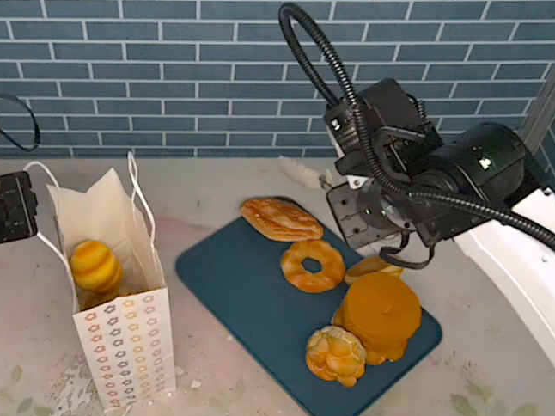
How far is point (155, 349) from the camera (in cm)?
81.3
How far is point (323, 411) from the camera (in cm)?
90.9
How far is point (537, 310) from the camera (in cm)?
46.5
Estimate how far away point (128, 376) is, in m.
0.835
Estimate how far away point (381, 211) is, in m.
0.540
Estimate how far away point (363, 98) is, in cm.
51.6
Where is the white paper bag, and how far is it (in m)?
(119, 301), 0.729 m
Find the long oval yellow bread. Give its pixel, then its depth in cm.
(96, 272), 89.7 cm
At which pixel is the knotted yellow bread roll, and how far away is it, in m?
(335, 353), 0.893 m
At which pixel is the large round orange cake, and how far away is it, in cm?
(383, 310), 92.3 cm
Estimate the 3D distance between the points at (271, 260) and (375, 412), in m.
0.291
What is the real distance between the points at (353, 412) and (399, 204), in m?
0.500
